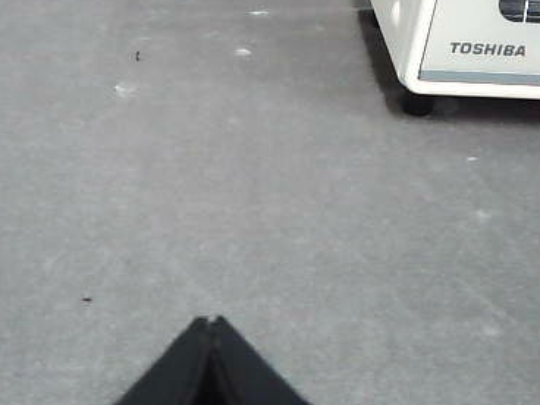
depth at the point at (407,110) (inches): 16.6
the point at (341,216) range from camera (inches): 13.1
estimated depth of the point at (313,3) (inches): 22.0
